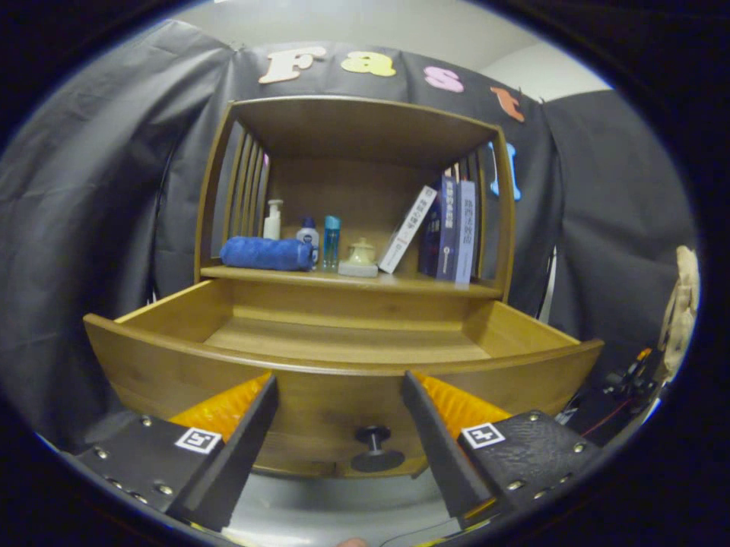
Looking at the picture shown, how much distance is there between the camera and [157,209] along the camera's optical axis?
0.54 meters

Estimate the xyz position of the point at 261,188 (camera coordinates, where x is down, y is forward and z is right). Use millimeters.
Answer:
(-276, 617, -283)

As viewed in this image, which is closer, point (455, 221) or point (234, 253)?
point (234, 253)

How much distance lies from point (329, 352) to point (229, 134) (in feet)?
1.57

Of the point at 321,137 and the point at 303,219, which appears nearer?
the point at 321,137

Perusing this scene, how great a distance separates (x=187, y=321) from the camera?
0.26 metres

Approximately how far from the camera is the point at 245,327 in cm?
39.7

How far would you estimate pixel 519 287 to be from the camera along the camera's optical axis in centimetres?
89.8

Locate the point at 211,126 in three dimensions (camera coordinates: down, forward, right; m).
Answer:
(-0.590, 0.581, -0.503)

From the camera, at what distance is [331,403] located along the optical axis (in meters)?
0.14

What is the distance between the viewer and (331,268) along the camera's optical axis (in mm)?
564

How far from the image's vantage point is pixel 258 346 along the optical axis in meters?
0.33

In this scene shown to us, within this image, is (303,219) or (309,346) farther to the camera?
(303,219)

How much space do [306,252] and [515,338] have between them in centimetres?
37.4

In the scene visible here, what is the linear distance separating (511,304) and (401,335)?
719 millimetres

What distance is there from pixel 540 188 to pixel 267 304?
1.15 metres

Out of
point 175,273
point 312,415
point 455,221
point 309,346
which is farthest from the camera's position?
point 175,273

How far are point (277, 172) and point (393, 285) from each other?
0.55 meters

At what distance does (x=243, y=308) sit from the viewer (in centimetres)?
43.4

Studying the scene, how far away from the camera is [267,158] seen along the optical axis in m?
0.61

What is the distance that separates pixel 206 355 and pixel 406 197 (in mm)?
696

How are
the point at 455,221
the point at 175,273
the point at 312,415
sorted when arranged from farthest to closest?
the point at 175,273 > the point at 455,221 > the point at 312,415

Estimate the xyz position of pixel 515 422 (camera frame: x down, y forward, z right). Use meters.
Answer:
(0.066, 0.068, 0.063)
